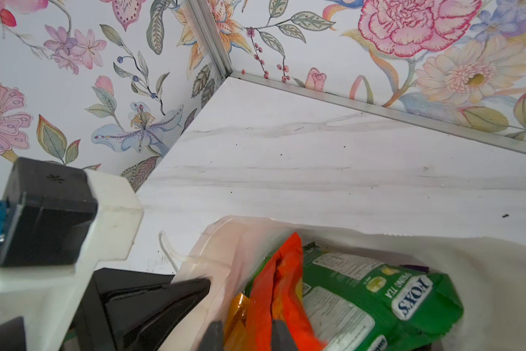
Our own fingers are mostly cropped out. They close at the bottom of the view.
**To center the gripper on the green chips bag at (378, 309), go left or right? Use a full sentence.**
Measured against the claw, the green chips bag at (378, 309) lies right.

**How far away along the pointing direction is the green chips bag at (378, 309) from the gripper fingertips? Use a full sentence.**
The fingertips would draw even with the green chips bag at (378, 309) after a forward move of 3.2 in.

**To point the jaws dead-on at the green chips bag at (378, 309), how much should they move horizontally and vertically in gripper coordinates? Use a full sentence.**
In the gripper frame, pointing the fingers straight at the green chips bag at (378, 309) calls for a shift of 4.2 in to the right and 3.4 in down.

